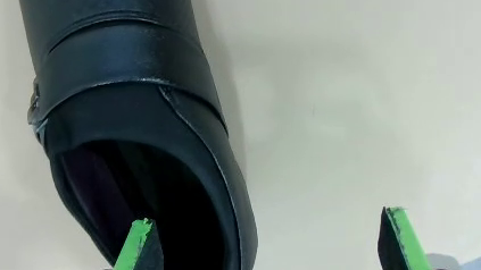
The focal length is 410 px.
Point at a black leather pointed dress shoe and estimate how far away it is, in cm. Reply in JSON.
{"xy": [126, 118], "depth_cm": 12.6}
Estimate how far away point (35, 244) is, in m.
0.264
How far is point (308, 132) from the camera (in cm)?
23.8
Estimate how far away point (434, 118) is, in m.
0.237
